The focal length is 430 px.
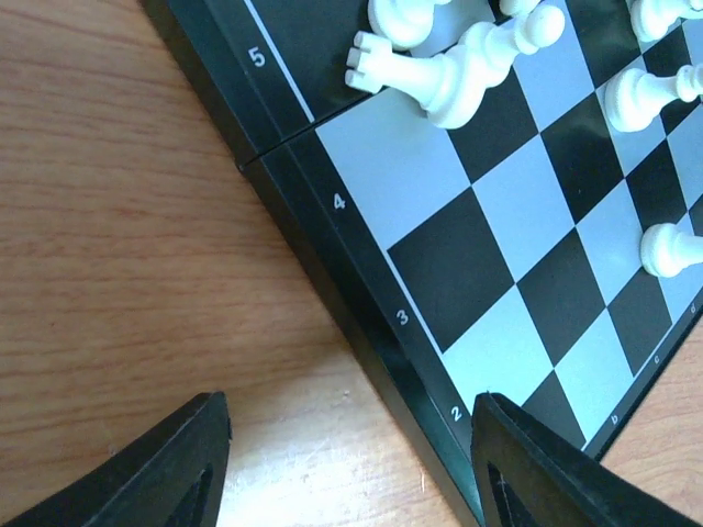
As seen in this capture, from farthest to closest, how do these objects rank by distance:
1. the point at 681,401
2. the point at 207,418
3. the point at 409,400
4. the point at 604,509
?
the point at 681,401, the point at 409,400, the point at 207,418, the point at 604,509

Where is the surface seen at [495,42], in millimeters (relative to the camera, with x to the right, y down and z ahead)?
(35, -53, 100)

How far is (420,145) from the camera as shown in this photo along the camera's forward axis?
0.341 ft

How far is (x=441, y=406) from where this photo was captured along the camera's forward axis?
109mm

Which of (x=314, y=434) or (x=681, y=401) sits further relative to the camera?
(x=681, y=401)

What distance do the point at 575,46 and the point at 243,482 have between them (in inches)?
6.13

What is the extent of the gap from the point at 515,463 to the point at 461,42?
9.3 cm

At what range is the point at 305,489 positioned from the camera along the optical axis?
0.357ft

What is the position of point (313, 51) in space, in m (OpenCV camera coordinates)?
(-0.007, -0.045, 0.090)

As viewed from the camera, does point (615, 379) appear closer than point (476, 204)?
No

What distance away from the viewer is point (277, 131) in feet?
0.285

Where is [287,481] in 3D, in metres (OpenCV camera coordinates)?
(-0.015, 0.054, 0.106)

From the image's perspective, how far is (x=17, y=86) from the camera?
79 mm

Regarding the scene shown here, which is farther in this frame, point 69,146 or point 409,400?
point 409,400

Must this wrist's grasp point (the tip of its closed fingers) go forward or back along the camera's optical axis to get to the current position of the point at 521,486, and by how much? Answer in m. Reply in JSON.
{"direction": "back", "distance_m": 0.026}

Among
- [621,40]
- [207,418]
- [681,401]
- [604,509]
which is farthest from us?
[681,401]

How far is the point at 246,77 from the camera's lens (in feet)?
0.274

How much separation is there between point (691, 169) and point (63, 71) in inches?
8.31

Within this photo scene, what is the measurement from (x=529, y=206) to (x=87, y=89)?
113 mm

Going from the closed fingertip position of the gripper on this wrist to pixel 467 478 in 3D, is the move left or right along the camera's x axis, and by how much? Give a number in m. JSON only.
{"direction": "right", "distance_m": 0.031}

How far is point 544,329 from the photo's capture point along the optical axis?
127 millimetres

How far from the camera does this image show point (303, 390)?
0.108 metres

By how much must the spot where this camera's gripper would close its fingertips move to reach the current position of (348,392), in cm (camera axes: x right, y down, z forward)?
(0.0, 0.0, 1.9)

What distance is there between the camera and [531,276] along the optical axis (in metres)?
0.124

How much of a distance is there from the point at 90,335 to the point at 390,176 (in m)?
0.072

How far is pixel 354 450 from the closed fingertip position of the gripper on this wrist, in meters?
0.026

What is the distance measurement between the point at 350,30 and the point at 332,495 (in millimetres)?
114
